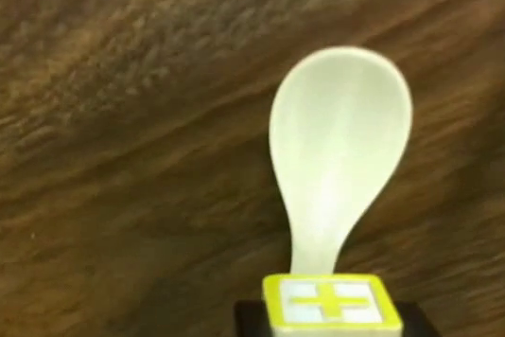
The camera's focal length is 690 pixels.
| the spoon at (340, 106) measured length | 0.055 m |
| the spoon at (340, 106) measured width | 0.034 m |
